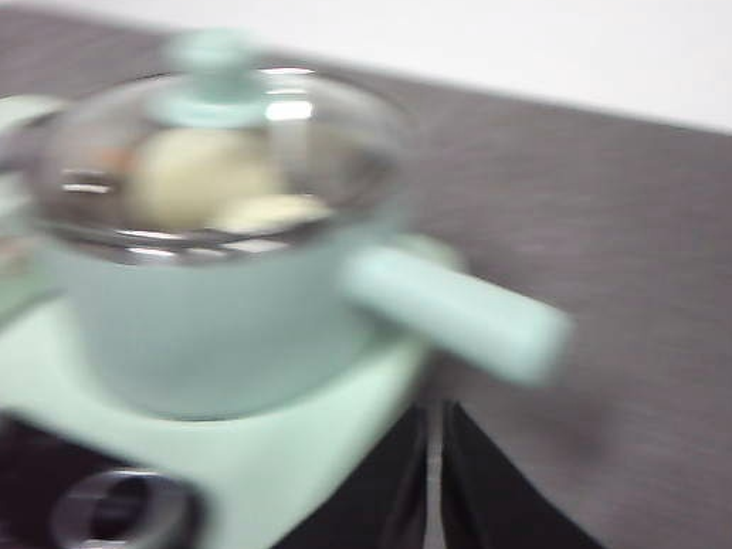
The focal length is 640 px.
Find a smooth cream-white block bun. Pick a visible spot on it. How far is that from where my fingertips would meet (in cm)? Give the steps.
Where the fingertips would meet: pixel (436, 425), depth ~ 12.3 cm
Smooth cream-white block bun: pixel (190, 173), depth ~ 29.9 cm
Forward = object depth - fingertip depth = 29.9 - 12.3 = 17.6 cm
Right of the fingertips ~ -11.3 cm
Down from the fingertips ~ -7.5 cm
Straight-line distance = sqrt(forward**2 + right**2 + down**2) = sqrt(17.6**2 + (-11.3)**2 + (-7.5)**2) = 22.2 cm
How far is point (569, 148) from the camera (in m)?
0.61
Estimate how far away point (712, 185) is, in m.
0.56
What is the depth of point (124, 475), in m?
0.22
